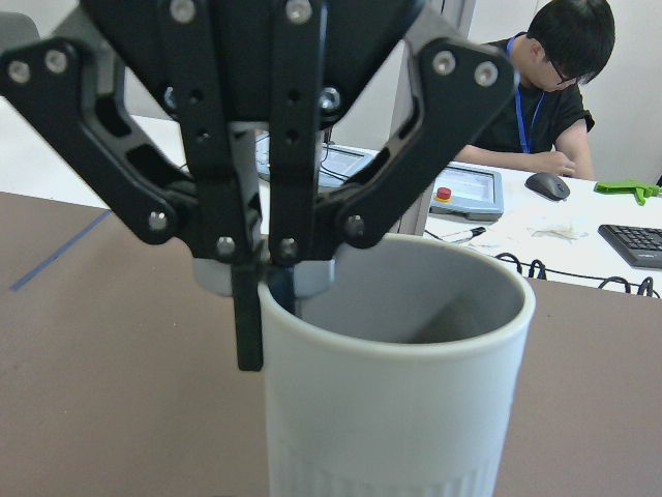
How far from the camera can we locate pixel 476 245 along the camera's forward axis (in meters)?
0.873

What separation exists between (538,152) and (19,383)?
1373mm

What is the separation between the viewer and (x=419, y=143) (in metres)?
0.123

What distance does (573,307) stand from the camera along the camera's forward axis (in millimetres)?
580

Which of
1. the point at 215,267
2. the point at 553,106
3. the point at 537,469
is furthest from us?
the point at 553,106

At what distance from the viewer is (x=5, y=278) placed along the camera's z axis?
0.526m

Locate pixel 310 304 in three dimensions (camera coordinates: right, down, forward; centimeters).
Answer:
(-0.9, 2.4, 20.2)

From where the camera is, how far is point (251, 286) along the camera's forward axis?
0.145m

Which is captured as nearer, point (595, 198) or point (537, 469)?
point (537, 469)

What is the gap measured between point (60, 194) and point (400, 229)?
27.45 inches

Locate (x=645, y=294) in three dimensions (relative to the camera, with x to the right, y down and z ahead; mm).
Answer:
(447, 68, 680)

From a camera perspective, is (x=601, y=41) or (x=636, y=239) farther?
(x=601, y=41)

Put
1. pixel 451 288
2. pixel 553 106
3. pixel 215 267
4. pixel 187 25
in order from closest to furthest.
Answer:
pixel 187 25, pixel 215 267, pixel 451 288, pixel 553 106

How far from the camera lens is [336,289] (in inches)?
7.97

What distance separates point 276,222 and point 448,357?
5.9 centimetres

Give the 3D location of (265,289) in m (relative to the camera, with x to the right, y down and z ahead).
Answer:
(-0.020, 0.013, 0.144)

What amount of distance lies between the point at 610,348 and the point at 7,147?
1226mm

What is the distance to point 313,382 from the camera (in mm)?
133

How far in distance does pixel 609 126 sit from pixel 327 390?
103.70 inches

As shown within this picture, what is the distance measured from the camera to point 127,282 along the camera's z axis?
1.774 feet

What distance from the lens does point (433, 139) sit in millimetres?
122

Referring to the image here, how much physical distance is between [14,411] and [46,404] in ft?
0.072

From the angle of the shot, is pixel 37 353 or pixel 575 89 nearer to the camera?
pixel 37 353
